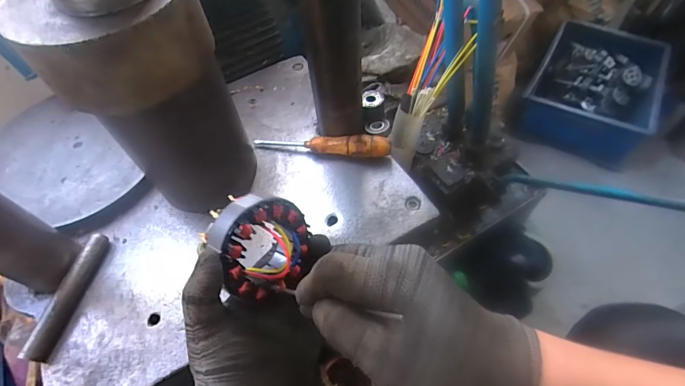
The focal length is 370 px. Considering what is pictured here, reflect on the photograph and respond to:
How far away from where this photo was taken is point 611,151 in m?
0.937

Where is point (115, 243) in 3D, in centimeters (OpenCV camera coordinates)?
(-27.7, 6.2, 44.9)

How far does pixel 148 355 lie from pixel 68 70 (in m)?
0.280

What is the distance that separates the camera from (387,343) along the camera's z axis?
0.203m

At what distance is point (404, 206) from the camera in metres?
0.461

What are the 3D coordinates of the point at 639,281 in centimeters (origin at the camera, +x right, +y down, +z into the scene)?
(65.4, 19.5, 81.2)

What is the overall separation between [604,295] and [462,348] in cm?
81.2

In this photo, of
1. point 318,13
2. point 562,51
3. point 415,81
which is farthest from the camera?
point 562,51

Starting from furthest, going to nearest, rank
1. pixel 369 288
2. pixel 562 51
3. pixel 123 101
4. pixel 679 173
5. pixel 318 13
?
pixel 562 51 > pixel 679 173 > pixel 318 13 > pixel 123 101 > pixel 369 288

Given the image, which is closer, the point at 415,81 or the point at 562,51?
the point at 415,81

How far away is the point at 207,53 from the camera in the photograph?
34.0 cm

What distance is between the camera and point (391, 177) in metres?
0.484

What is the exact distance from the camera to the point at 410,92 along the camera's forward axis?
0.550 metres

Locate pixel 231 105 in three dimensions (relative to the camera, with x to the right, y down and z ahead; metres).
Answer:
(-0.129, -0.102, 0.428)

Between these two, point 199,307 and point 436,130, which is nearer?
point 199,307

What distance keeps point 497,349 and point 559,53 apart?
107.5cm

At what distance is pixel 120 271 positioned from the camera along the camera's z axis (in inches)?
17.04

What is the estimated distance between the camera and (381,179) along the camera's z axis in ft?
1.583

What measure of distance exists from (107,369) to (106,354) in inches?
0.59

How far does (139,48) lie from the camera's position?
27.5 cm

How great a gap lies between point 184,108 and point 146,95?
0.122 ft

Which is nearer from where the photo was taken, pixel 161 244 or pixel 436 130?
pixel 161 244

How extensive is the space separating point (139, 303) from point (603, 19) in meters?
1.343
